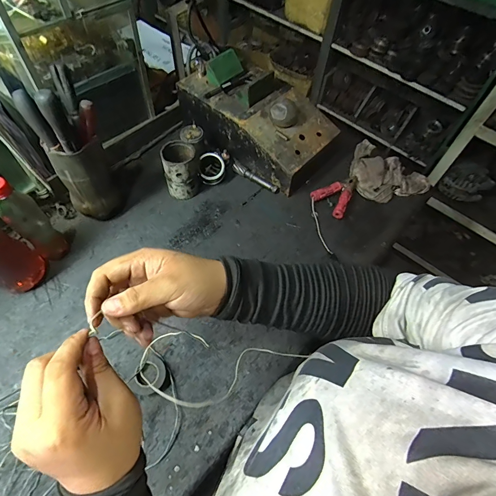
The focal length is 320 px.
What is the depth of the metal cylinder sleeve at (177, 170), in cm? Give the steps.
Edges: (174, 140), (188, 199)
Real size: about 12.9 cm
Size in pixels = sqrt((188 - 174)^2 + (199 - 140)^2) = 61 px
Distance = focal length * real size / size in pixels = 320 * 12.9 / 61 = 67.7 cm
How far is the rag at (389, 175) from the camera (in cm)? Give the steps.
Edges: (354, 149), (427, 191)
Real size: about 19.4 cm
Size in pixels = sqrt((427 - 354)^2 + (191 - 149)^2) = 84 px
Distance = focal length * real size / size in pixels = 320 * 19.4 / 84 = 73.9 cm
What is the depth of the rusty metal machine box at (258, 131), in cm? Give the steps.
Edges: (186, 76), (317, 168)
Real size: about 37.0 cm
Size in pixels = sqrt((317 - 186)^2 + (168 - 76)^2) = 160 px
Distance = focal length * real size / size in pixels = 320 * 37.0 / 160 = 74.0 cm
